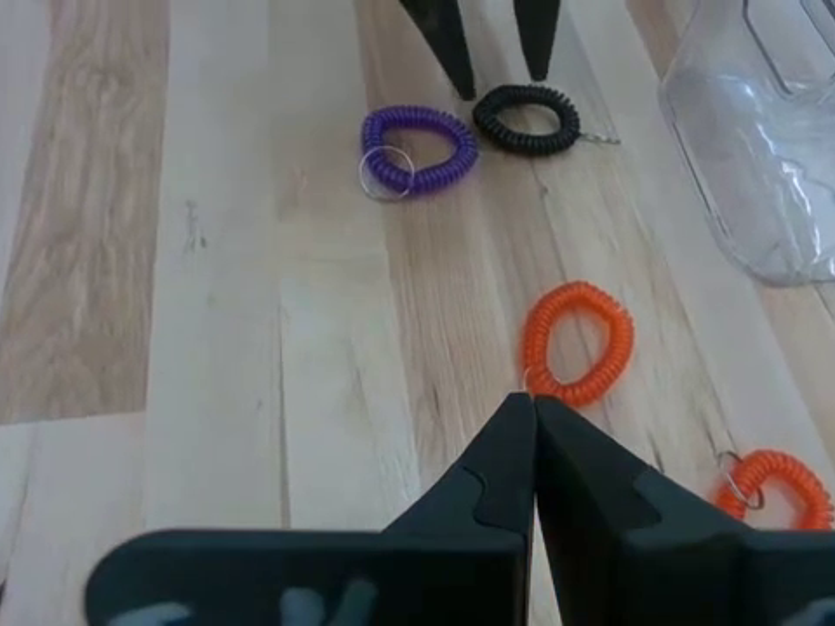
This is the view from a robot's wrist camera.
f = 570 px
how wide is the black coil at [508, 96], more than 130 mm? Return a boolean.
False

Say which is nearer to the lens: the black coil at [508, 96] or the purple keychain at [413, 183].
It looks like the purple keychain is nearer.

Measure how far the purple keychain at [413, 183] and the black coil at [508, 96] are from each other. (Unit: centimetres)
I get 8.0 cm.

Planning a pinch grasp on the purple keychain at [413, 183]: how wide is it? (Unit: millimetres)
Maybe 52 mm.

